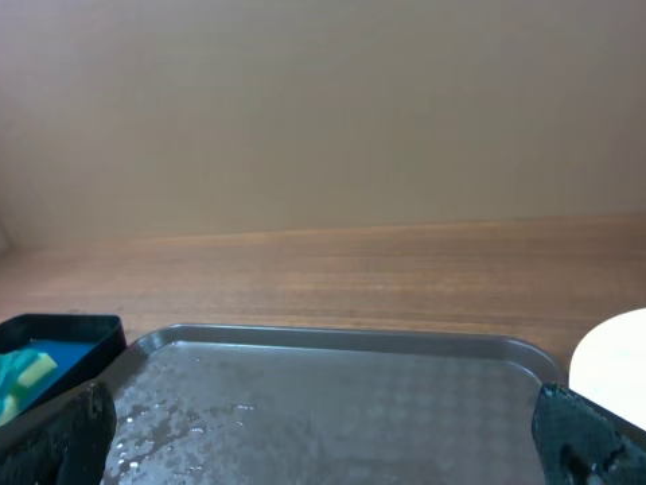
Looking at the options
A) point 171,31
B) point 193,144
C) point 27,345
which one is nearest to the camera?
point 27,345

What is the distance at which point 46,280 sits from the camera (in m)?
0.733

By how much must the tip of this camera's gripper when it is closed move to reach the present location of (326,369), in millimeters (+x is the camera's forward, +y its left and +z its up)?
(289, -3, -77)

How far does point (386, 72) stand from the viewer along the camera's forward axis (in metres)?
0.549

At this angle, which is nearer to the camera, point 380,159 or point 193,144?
point 380,159

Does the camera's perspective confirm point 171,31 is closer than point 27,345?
No

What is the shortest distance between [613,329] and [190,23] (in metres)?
0.611

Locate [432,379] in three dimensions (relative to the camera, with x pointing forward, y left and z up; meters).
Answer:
(0.349, -0.088, -0.109)

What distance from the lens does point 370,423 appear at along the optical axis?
32.1cm

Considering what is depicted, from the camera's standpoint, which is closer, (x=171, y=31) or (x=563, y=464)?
(x=563, y=464)

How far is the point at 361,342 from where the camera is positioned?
400mm

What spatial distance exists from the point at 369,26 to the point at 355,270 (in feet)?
0.983

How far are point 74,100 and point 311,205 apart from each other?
0.440m

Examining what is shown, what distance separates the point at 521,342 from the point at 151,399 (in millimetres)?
324

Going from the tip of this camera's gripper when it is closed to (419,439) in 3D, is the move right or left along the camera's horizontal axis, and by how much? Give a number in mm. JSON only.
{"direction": "right", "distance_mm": 66}

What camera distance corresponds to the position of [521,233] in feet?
1.781

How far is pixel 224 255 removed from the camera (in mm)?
671

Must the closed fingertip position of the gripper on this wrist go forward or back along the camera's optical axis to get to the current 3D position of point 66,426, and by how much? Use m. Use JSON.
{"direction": "back", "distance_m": 0.017}

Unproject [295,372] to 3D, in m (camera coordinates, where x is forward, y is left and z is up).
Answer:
(0.388, 0.024, -0.115)

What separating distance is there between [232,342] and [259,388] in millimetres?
81

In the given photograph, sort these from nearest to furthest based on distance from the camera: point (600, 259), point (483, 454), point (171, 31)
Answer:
point (483, 454), point (600, 259), point (171, 31)

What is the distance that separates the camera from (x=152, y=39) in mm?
629

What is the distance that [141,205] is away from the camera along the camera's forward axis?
0.790m

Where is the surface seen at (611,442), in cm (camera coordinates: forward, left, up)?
(7.0, -4.7, -3.2)

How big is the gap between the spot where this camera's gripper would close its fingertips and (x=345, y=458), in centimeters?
23.4

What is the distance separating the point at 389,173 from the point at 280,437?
394 millimetres

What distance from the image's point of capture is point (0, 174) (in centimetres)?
87.3
